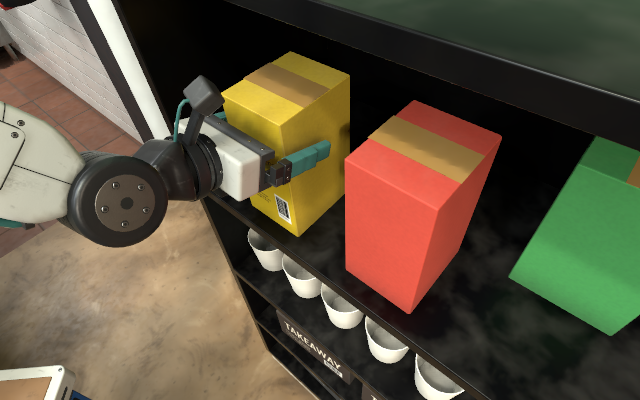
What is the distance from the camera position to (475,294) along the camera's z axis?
0.477 metres

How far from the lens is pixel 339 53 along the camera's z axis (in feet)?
2.344

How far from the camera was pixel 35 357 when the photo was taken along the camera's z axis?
54.05 inches

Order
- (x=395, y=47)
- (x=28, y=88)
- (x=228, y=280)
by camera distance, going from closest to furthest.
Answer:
(x=395, y=47) → (x=228, y=280) → (x=28, y=88)

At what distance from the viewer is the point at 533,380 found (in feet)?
1.344

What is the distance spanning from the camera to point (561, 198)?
370 mm

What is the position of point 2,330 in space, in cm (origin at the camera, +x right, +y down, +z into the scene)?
(-119.3, 49.0, 144.8)

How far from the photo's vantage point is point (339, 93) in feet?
1.488

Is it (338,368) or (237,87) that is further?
(338,368)

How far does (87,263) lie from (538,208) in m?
1.698

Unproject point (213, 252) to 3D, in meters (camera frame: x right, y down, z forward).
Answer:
(-0.449, 0.221, 1.626)

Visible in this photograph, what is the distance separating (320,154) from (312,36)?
0.330 metres

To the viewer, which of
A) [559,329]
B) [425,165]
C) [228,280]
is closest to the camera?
[425,165]

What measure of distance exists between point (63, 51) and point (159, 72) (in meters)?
2.042

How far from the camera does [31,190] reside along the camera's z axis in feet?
0.895

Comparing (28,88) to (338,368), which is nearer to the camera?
(338,368)

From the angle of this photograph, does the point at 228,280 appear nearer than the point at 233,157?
No

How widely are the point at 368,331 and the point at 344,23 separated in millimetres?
580

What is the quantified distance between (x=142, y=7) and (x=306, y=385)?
1062 millimetres

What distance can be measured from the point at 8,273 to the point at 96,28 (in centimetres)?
107.4

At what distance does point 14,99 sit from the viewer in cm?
249.4

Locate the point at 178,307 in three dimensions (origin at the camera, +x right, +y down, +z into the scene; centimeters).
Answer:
(-53.9, 41.0, 146.9)

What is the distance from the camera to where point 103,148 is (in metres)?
2.118
